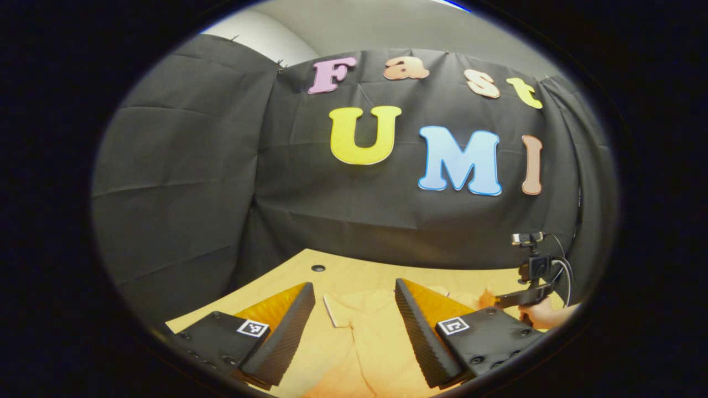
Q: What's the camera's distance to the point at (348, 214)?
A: 0.823 meters.
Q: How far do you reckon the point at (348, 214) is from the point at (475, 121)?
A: 0.814 meters.
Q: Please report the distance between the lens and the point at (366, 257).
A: 0.804 meters.
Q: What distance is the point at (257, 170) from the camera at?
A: 1.002 meters.
